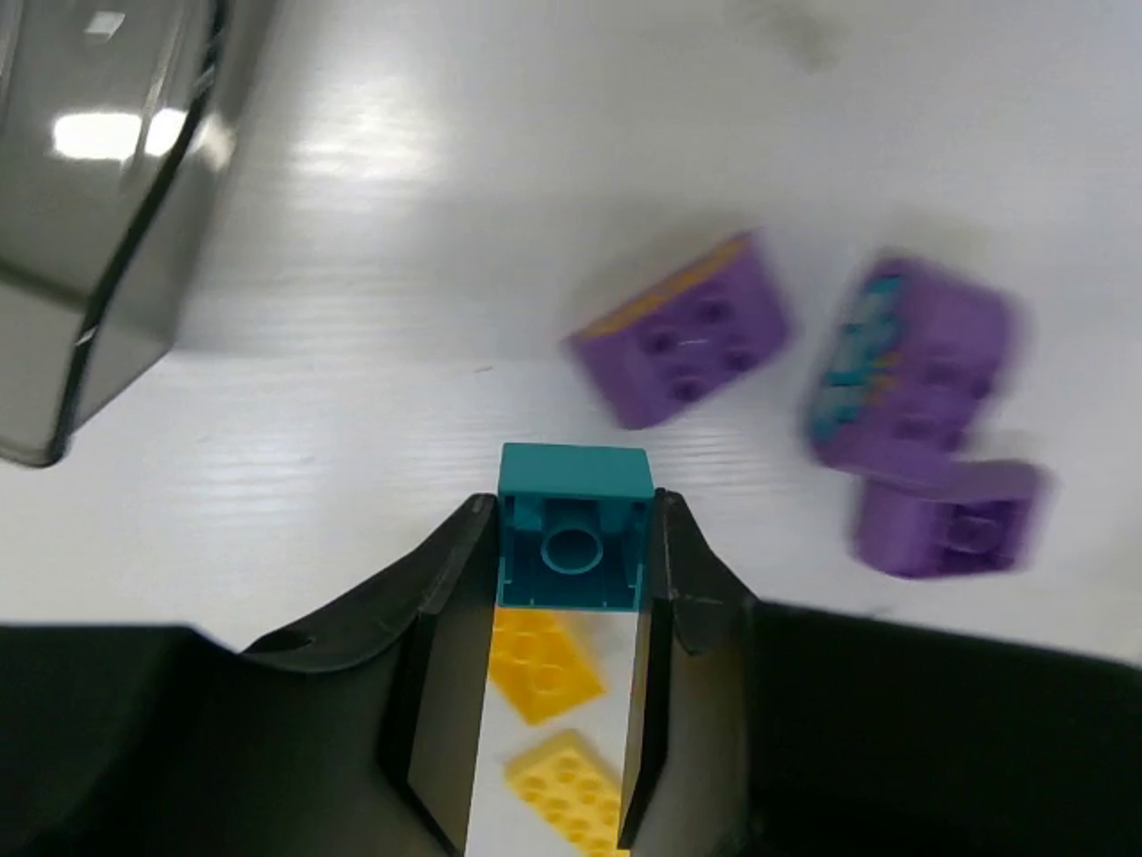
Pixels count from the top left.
Depth to the purple brick located at 686,332, please. A rough figure will do. Don't use digits.

One hundred eighty-eight millimetres

Estimate the true distance between the yellow bricks located at 555,666 and the purple brick located at 686,332. A rough figure will do. Don't use digits.

One hundred sixteen millimetres

Measure the width of the purple brick located at 686,332 from the image. A rough figure will do. Don't use digits.

Thirty-four millimetres

Estimate the physical length of the purple brick located at 686,332 from the picture. A rough figure will do. Don't use digits.

Fifty-seven millimetres

Find the depth of the yellow bricks located at 555,666. A rough figure will do. Don't use digits.

Two hundred twenty-eight millimetres

